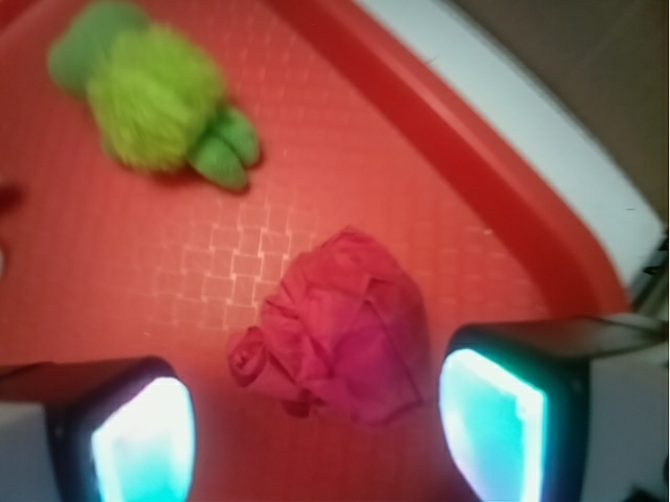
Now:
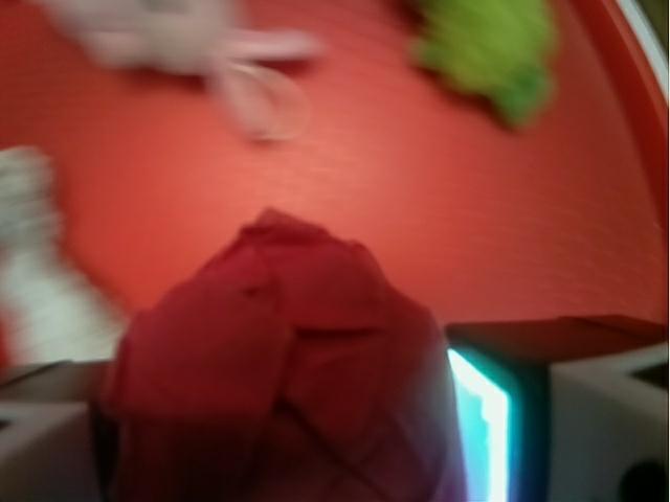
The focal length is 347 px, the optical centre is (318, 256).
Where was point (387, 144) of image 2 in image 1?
[105, 254]
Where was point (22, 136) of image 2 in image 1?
out of view
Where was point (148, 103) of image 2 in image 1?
out of view
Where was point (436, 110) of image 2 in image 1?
[151, 199]
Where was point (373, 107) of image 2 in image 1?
[81, 219]
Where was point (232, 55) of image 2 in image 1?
out of view
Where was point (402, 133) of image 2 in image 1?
[118, 236]
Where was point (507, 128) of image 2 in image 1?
[239, 191]
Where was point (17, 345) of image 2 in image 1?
out of view
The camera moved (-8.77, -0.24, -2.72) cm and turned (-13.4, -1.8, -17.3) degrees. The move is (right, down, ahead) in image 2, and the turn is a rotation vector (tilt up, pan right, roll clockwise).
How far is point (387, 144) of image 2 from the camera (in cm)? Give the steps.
Match in image 1: (105, 254)
Lens distortion: small
Without the rotation = (105, 254) rotated by (13.4, 1.8, 17.3) degrees = (132, 108)
Shift in x = 132 - 387 = -255 px
Pixels from centre = 132 - 318 = -186 px
Depth = (focal length * move right - pixels from centre * move ahead) / shift = (347 * (-8.77) - (-186) * (-2.72)) / (-255) = (-3043.19 - 505.92) / (-255) = -3549.11 / (-255) = 13.9 cm
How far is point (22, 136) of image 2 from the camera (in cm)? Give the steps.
Match in image 1: out of view, so can't triangulate
Depth: about 13.5 cm
